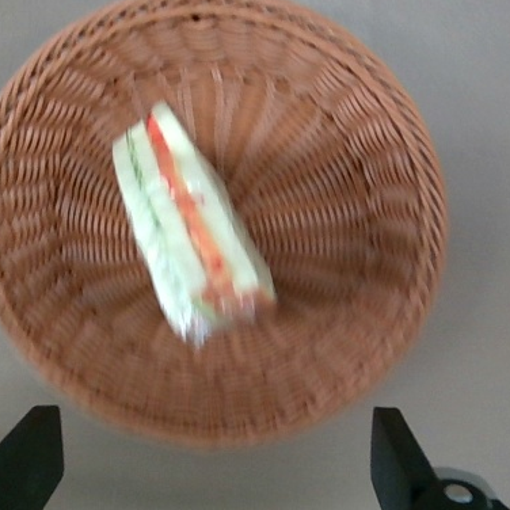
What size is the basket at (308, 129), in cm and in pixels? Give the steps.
Actual size ≈ 29.0 cm
Edge pixels: (0, 320), (417, 112)
Apparent size = √((417 - 0)² + (320 - 112)²) = 466 px
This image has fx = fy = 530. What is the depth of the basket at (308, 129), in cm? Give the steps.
Depth = focal length × actual size / apparent size = 530 × 29.0 / 466 = 33.0 cm
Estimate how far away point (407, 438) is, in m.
0.126
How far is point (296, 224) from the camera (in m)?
0.364
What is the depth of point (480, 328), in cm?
39.6
